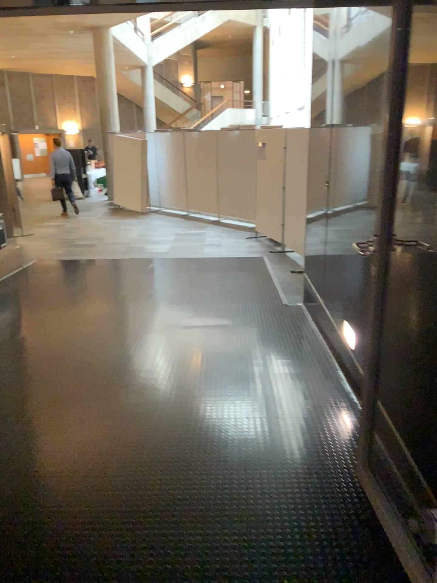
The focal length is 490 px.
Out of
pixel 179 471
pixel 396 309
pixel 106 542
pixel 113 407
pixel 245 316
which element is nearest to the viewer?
pixel 396 309

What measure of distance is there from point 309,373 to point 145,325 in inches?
67.0

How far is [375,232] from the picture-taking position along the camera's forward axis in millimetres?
1807

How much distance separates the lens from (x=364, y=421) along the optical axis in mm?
2049

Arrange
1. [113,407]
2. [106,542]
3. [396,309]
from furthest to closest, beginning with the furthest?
[113,407] → [106,542] → [396,309]

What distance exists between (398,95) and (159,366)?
2483 millimetres

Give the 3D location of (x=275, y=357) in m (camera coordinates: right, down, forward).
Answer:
(0.42, 0.51, 3.68)

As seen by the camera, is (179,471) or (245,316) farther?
(245,316)

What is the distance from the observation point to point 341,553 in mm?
1815

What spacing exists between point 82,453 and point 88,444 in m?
0.08

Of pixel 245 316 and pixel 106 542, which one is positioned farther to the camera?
pixel 245 316

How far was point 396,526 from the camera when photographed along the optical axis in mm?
1760

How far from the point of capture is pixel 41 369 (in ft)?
11.6

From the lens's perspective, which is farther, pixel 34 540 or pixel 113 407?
pixel 113 407

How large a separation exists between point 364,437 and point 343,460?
38 cm

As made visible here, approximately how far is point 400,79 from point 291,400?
1.96m

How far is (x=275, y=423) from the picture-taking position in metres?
2.74

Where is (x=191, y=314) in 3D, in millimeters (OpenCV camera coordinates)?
(-274, 237, 4723)

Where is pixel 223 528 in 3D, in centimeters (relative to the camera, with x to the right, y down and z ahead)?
(1, 96, 196)

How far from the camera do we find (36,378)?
3402 millimetres

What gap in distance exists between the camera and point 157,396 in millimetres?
3088

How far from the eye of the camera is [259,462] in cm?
239

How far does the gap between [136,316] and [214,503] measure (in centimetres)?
276
